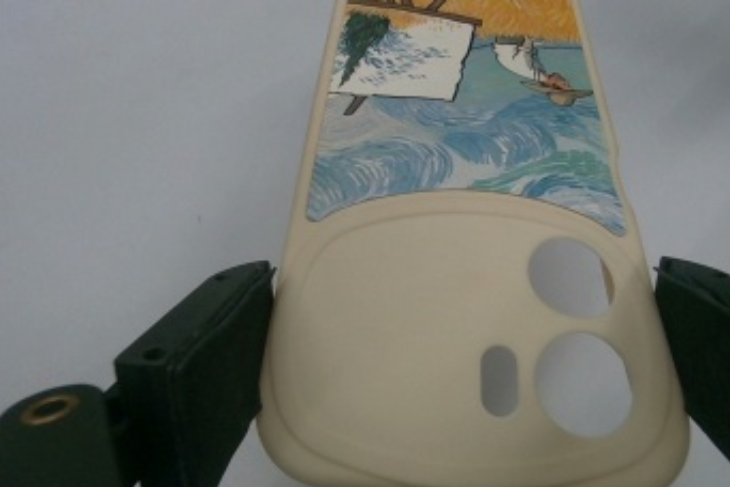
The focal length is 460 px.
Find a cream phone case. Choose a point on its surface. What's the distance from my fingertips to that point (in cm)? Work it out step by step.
Where the fingertips would meet: pixel (454, 286), depth ≈ 11.4 cm
Cream phone case: pixel (459, 174), depth ≈ 9.9 cm
Ahead = object depth - fingertip depth = 9.9 - 11.4 = -1.5 cm
Right of the fingertips ≈ 0.0 cm
Down from the fingertips ≈ -2.5 cm
Straight-line distance = √(ahead² + right² + down²) = √((-1.5)² + 0.0² + (-2.5)²) = 2.9 cm
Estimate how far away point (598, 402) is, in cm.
16.4
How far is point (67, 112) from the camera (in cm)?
22.5
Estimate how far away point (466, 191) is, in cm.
9.6
